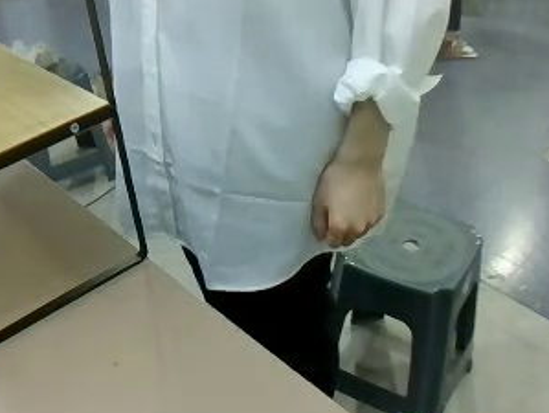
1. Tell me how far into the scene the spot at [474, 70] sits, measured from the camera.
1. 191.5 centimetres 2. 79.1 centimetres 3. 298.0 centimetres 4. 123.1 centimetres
3
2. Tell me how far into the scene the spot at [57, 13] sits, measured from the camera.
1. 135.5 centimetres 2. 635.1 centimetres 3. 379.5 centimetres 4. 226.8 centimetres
3
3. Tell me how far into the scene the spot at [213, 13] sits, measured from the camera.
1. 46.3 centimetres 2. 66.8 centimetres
2
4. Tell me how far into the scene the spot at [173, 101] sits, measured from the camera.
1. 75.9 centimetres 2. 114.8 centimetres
1
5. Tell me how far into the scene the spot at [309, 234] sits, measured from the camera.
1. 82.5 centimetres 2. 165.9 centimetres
1
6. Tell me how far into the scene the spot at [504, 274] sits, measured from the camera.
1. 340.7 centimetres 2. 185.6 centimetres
2
